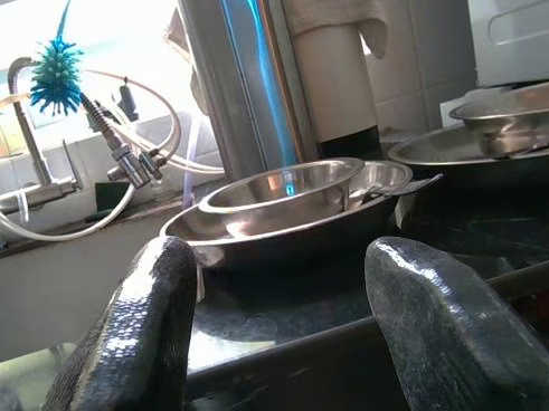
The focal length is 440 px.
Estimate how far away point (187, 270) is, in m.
0.09
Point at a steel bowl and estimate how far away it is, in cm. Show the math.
Position in the image: (244, 214)
Endpoints: (217, 214), (349, 183)
Apparent size = √((349 - 217)² + (214 - 183)²) = 136 px
Actual size ≈ 9.1 cm
Depth = focal length × actual size / apparent size = 440 × 9.1 / 136 = 29.4 cm
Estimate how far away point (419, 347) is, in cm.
7.5
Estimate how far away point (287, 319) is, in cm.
23.1
